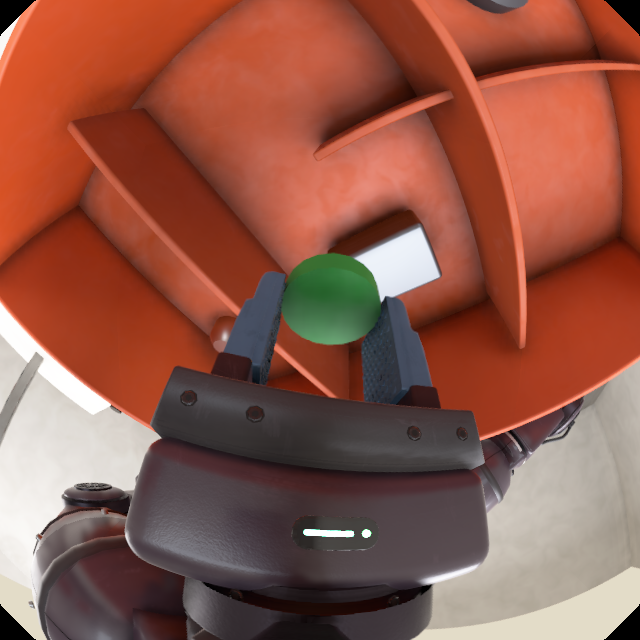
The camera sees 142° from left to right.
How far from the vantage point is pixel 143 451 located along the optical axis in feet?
8.948

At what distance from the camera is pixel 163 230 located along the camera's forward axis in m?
0.182

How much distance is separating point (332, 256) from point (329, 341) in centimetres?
4.6

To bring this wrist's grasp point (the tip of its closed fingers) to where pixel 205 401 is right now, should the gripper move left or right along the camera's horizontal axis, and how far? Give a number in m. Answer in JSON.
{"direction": "left", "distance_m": 0.033}

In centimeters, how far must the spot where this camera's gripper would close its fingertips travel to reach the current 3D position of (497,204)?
17.6

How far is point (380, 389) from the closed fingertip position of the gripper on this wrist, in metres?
0.048

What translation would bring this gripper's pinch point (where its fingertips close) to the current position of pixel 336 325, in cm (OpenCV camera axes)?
(0.4, 0.6, -0.2)

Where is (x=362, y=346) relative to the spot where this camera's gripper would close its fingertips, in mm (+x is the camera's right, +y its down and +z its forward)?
(20, 18, 12)

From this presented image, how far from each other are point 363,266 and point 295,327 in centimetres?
4.6

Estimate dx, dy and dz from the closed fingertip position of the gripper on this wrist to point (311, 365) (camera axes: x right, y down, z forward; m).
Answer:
(-0.015, 0.060, 0.183)

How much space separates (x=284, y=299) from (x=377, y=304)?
4.3 centimetres

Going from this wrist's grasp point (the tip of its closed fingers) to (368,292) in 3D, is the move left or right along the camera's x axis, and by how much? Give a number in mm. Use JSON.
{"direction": "right", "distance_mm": 18}

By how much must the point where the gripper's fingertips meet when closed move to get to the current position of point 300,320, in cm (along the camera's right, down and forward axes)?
(-1.4, 0.4, -0.3)

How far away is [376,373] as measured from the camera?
11.0 centimetres

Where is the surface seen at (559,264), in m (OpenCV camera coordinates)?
(0.395, -0.091, 0.288)

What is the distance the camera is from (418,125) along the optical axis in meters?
0.204

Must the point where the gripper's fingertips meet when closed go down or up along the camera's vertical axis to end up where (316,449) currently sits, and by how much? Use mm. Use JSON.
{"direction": "down", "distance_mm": 34}

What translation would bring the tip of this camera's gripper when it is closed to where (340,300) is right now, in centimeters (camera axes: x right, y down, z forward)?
(0.5, -0.5, -1.3)

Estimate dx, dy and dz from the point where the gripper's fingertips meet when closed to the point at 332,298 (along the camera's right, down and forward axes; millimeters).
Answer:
(2, -6, -14)

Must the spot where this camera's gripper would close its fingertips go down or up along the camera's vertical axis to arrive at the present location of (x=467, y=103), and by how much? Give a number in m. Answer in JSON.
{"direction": "up", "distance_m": 0.143}
